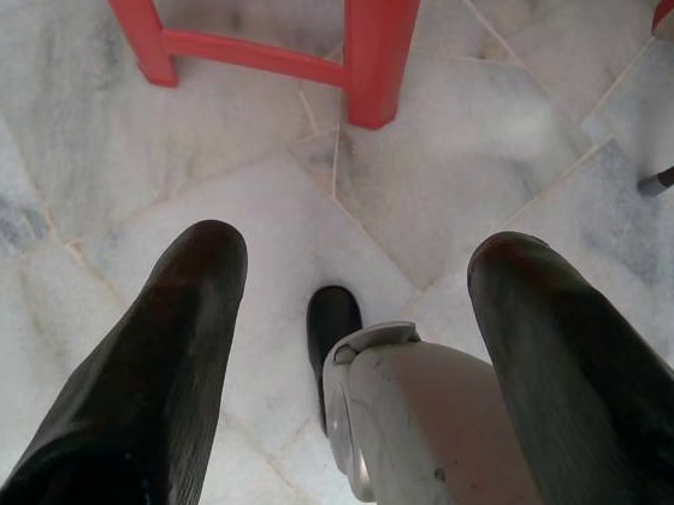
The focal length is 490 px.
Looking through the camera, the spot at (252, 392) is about 64 cm away.
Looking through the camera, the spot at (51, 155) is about 63 cm away.
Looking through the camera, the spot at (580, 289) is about 8 cm away.
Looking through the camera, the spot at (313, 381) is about 64 cm away.
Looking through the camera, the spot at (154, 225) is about 64 cm away.
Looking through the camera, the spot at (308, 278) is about 65 cm away.
